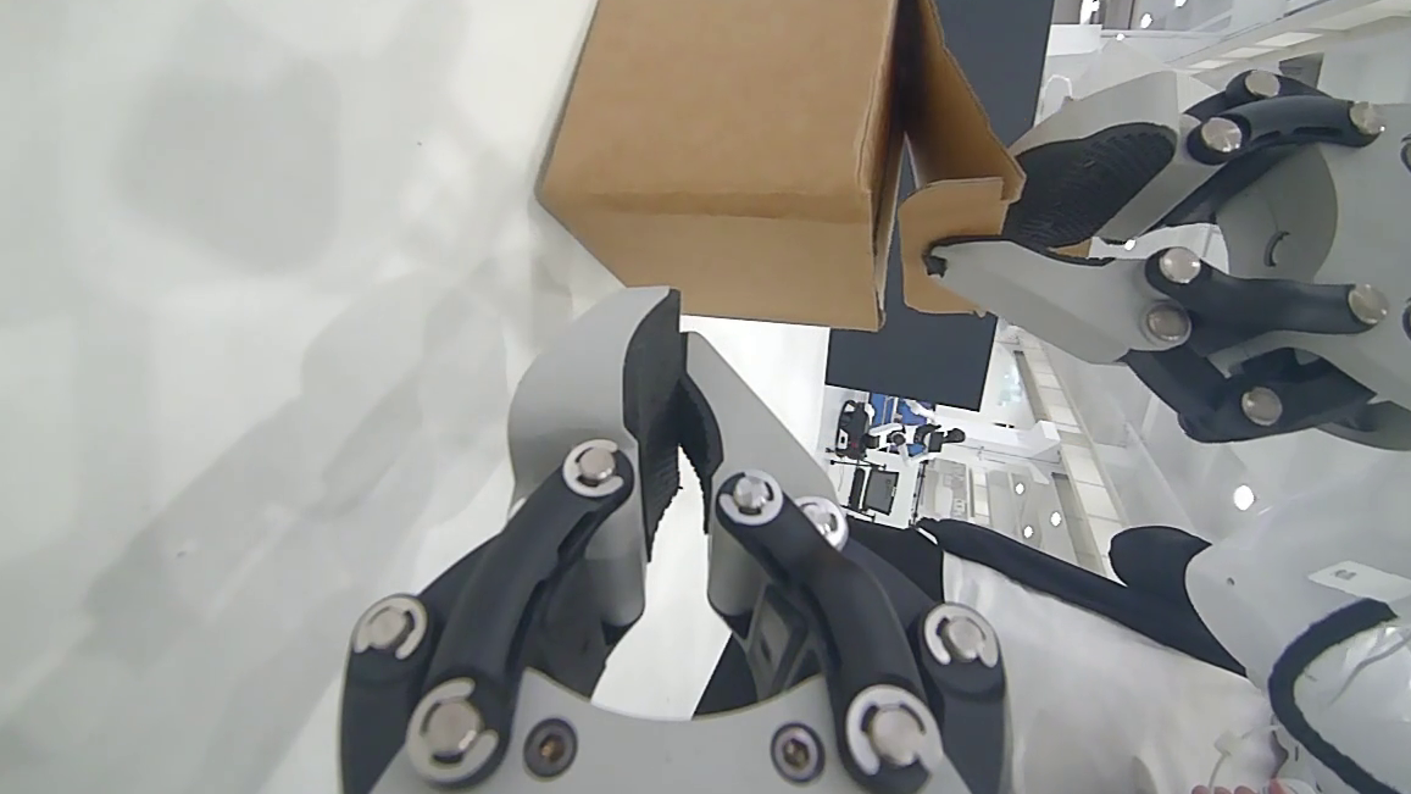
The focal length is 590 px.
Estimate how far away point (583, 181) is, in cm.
14.8
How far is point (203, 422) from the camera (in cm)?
8.9
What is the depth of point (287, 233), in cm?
9.7
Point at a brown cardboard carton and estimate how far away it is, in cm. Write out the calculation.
Position in the image: (749, 95)
Edge pixels: (543, 175), (981, 109)
Span in pixels = √((981 − 543)² + (175 − 109)²) = 443 px
Physical span ≈ 11.0 cm
Depth = focal length × physical span ÷ span in pixels = 590 × 11.0 ÷ 443 = 14.7 cm
